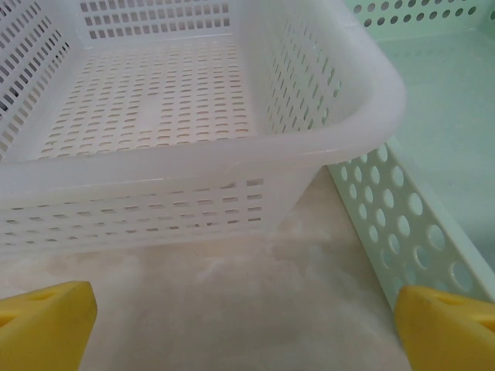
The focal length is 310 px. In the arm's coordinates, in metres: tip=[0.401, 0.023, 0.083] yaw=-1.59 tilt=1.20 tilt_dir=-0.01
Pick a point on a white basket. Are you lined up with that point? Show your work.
White basket: pixel (105, 77)
Where the gripper would land if it went straight down: (247, 357)
Gap right in the picture ~ -0.146 m
Gap up in the picture ~ 0.253 m
Picture right, in the arm's axes = (cos(yaw), sin(yaw)) = (cos(-1.59), sin(-1.59)) = (-0.019, -1.000)
Picture up, in the arm's axes = (-sin(yaw), cos(yaw)) = (1.000, -0.019)
Move = gap right * picture right + gap up * picture up = -0.146 * (-0.019, -1.000) + 0.253 * (1.000, -0.019) = (0.256, 0.141) m
New position = tip + move = (0.401, 0.023) + (0.256, 0.141) = (0.657, 0.164) m
Length of the move = sqrt(0.256**2 + 0.141**2) = 0.292 m
Lined up (within 0.02 m)? 0.292 >= 0.02, so no
